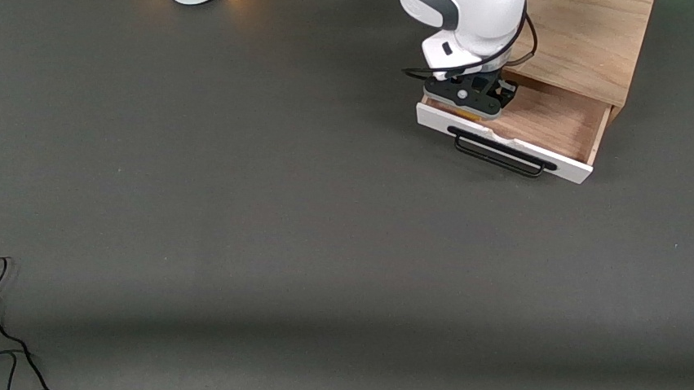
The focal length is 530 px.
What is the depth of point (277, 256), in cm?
105.1
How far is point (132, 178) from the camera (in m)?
1.122
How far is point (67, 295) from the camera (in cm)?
103.7
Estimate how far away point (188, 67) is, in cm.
121.2
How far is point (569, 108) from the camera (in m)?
0.995
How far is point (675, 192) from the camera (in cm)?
105.6
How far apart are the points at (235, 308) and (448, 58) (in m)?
0.635
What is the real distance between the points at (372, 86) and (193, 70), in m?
0.411
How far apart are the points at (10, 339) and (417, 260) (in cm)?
79.1
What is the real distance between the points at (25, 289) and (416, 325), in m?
0.771
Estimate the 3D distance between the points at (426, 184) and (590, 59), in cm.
39.2
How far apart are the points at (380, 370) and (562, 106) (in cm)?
59.5
